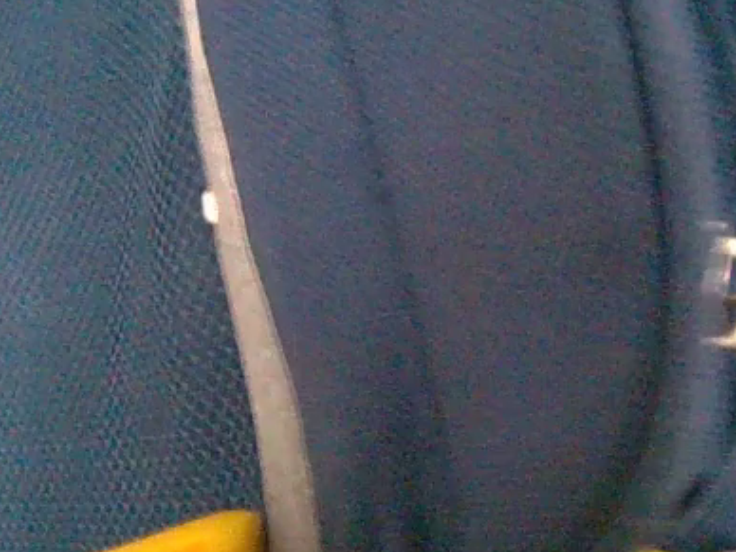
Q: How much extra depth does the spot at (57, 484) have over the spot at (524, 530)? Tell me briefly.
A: The spot at (57, 484) is farther from the camera than the spot at (524, 530) by 30 millimeters.
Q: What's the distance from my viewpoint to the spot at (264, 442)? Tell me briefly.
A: The spot at (264, 442) sits 87 millimeters from the camera.
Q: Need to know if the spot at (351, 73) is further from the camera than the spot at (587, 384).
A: Yes.
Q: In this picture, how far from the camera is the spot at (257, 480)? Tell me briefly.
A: From the viewpoint of this photo, the spot at (257, 480) is 90 millimeters away.
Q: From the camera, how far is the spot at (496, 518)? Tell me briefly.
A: The spot at (496, 518) has a depth from the camera of 79 millimeters.
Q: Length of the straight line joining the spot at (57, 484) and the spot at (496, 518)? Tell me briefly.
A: The Euclidean distance from the spot at (57, 484) to the spot at (496, 518) measures 65 millimeters.
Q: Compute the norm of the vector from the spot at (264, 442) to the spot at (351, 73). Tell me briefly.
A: distance from the spot at (264, 442) to the spot at (351, 73) is roughly 49 millimeters
